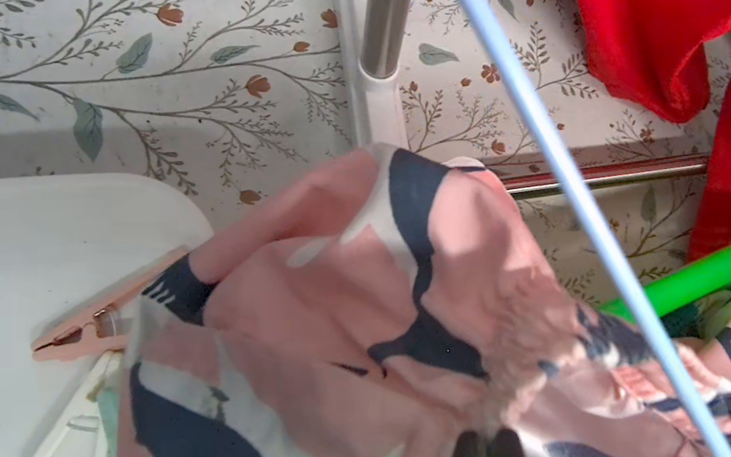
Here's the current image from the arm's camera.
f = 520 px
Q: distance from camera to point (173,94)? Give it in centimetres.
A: 36 cm.
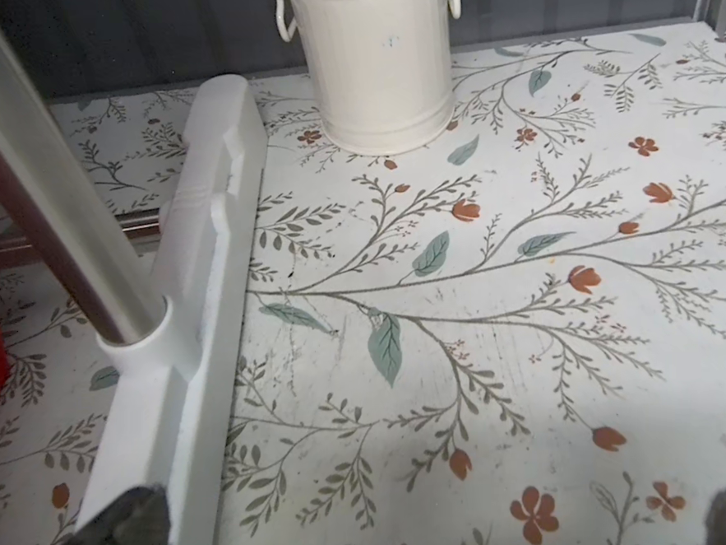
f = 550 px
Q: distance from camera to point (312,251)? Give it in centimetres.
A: 30 cm.
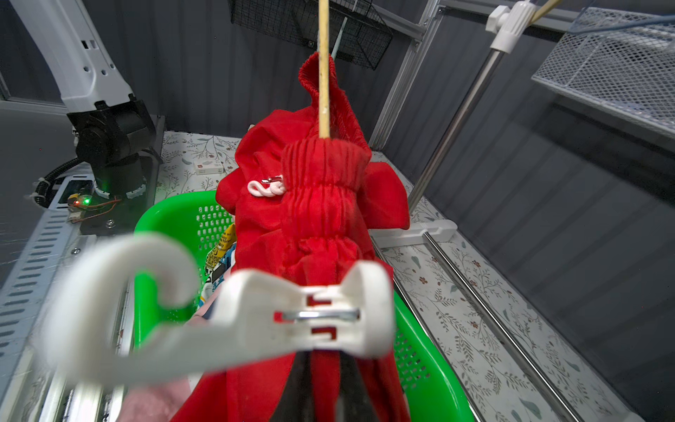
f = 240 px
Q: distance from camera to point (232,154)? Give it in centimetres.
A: 60 cm.
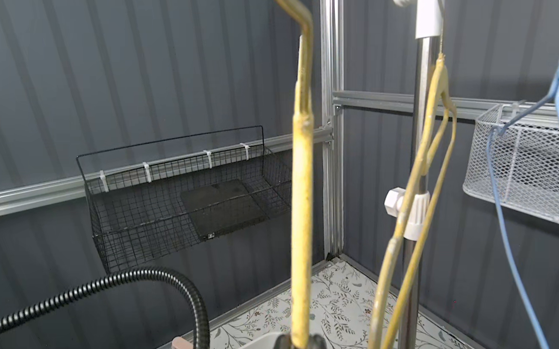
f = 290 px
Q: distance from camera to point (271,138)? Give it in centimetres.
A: 74 cm.
